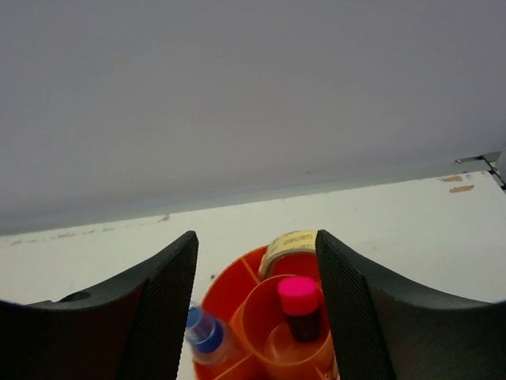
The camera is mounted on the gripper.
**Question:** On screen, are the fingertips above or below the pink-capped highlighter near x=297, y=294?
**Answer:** above

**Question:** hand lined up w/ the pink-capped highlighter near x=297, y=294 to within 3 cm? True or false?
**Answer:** false

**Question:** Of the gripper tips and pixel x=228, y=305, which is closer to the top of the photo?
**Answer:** the gripper tips

